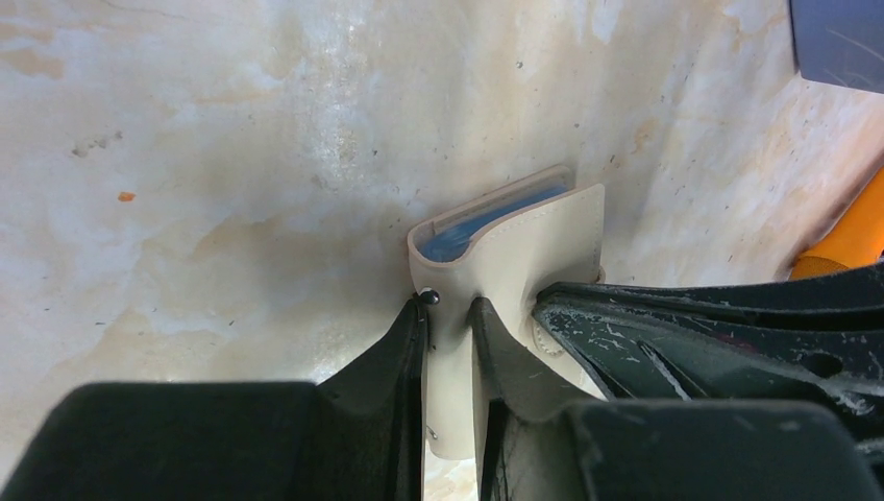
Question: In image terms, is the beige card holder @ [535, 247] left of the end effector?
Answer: No.

